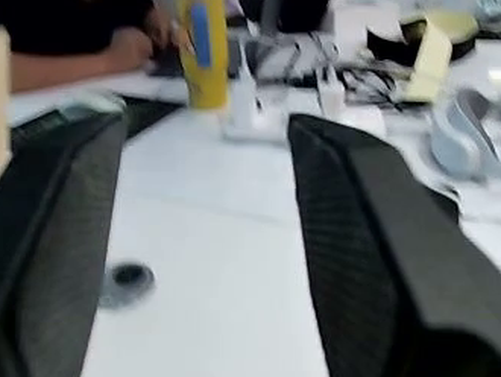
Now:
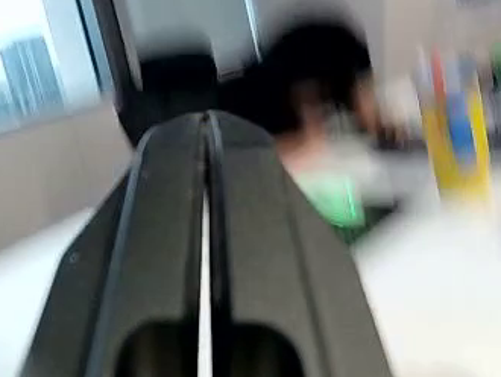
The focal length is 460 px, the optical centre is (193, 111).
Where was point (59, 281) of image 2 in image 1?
on the gripper
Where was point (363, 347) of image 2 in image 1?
on the gripper
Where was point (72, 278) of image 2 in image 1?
on the gripper
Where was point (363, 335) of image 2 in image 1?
on the gripper
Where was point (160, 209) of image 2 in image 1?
on the gripper
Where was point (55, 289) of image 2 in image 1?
on the gripper
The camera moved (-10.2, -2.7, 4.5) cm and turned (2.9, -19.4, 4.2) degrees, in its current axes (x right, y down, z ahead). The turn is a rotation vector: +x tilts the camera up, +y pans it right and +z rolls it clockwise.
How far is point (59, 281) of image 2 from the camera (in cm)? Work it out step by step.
Same point in image 1: it moves with the camera, so can't triangulate
Depth by eye ≈ 6.1 cm
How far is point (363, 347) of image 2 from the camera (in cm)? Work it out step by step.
Same point in image 1: it moves with the camera, so can't triangulate
Depth by eye ≈ 5.5 cm
